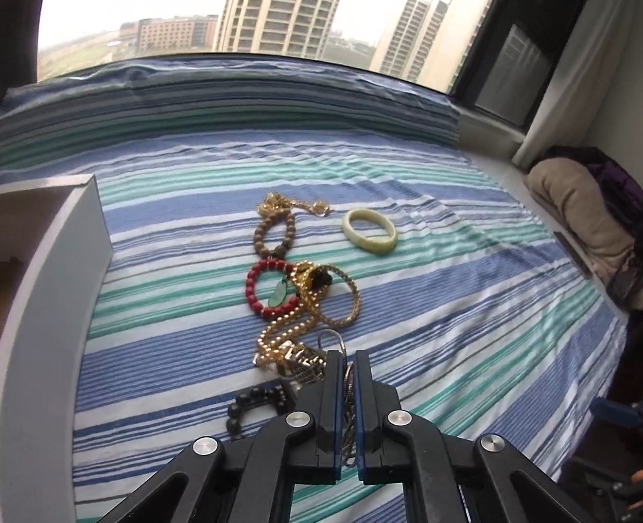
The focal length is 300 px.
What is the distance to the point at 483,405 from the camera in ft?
0.827

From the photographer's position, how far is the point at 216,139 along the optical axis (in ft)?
1.610

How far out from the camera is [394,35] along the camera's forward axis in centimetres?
67.4

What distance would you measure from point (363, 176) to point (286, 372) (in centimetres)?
37.2

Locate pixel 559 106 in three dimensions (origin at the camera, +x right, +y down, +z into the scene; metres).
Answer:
(0.892, -0.627, 0.765)

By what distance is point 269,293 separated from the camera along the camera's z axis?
0.969ft

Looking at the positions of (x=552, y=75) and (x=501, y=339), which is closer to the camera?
(x=501, y=339)

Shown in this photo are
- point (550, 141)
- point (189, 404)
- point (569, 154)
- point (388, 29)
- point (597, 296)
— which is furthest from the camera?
point (550, 141)

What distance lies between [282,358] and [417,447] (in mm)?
185

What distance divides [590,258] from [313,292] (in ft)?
2.848

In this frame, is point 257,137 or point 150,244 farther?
point 257,137

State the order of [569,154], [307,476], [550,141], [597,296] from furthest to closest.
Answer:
1. [550,141]
2. [569,154]
3. [597,296]
4. [307,476]

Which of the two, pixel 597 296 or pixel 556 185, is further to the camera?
pixel 556 185

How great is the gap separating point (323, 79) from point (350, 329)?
540mm

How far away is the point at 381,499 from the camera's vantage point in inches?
6.89

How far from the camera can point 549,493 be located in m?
0.033

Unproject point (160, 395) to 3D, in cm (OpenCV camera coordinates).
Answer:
(-13.1, 10.3, 19.7)

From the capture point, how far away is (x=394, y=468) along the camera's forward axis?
0.191 feet

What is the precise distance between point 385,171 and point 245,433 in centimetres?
49.9

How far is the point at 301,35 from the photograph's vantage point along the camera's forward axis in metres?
0.603

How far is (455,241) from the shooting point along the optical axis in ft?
1.453

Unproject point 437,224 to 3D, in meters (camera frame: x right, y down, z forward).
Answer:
(0.188, -0.063, 0.464)

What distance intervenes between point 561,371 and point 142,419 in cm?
49.3
